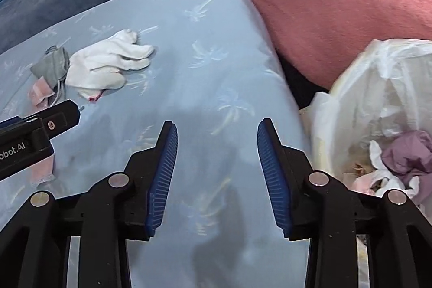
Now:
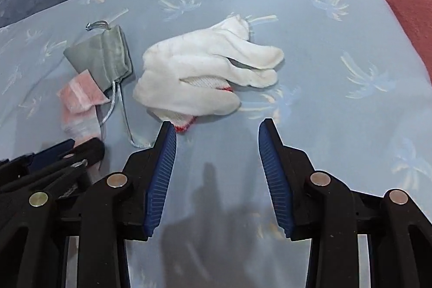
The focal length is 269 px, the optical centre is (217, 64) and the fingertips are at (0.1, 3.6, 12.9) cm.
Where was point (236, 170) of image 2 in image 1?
[120, 118]
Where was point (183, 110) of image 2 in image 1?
[91, 86]
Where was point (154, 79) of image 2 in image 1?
[74, 70]
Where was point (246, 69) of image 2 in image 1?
[130, 60]
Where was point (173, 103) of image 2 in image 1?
[86, 83]
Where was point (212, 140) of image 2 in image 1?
[109, 104]
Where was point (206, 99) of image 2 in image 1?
[104, 79]
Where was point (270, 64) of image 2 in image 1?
[144, 55]
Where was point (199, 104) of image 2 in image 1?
[99, 82]
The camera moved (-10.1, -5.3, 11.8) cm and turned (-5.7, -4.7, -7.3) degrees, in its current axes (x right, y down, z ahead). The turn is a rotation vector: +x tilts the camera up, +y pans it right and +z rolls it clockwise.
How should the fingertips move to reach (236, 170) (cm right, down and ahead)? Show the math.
Match in image 1: (120, 118)
Lens distortion: too large to triangulate
Depth ≈ 17.1 cm
Right of the camera ≈ 1.3 cm
Down from the camera ≈ 7.1 cm
Offset = (right, down, depth) - fingertips = (1.3, 7.1, 17.1) - (0.1, 3.6, 12.9) = (1.2, 3.5, 4.2) cm
Would closing now pinch that exact spot? no
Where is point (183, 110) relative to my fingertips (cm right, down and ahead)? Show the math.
Match in image 1: (91, 86)
Lens distortion: too large to triangulate
Depth ≈ 18.7 cm
Right of the camera = (x - centre x) · depth / focal length = (183 - 217) · 18.7 / 269 = -2.4 cm
Down from the camera = (y - centre y) · depth / focal length = (110 - 64) · 18.7 / 269 = 3.2 cm
Offset = (right, down, depth) - fingertips = (-2.4, 3.2, 18.7) - (0.1, 3.6, 12.9) = (-2.5, -0.4, 5.8) cm
Would closing now pinch that exact spot? no
